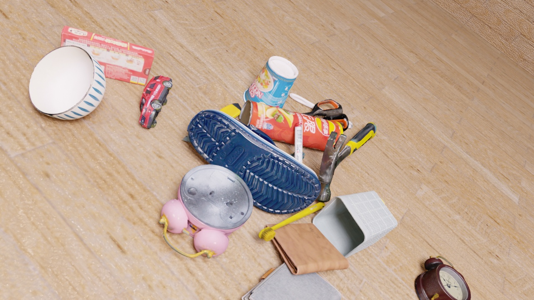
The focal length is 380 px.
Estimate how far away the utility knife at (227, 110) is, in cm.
75.1
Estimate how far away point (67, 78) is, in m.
0.579
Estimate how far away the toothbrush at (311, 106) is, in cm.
94.6
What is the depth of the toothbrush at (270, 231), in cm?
65.7
